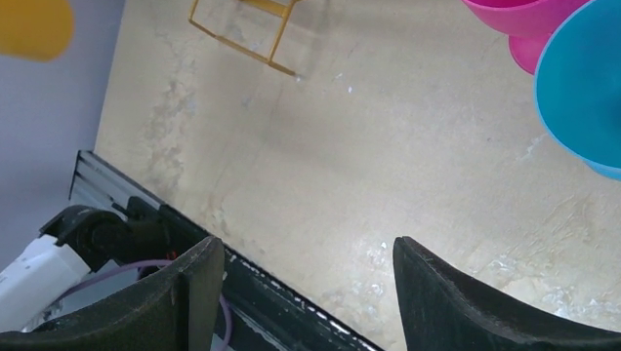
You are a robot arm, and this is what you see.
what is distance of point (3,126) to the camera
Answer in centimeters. around 67.1 cm
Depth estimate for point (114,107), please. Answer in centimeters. around 72.2 cm
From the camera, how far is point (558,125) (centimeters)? around 20.9 cm
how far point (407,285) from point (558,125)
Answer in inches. around 5.4 in
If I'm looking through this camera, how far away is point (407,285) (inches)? around 4.9 in
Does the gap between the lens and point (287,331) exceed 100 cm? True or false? false
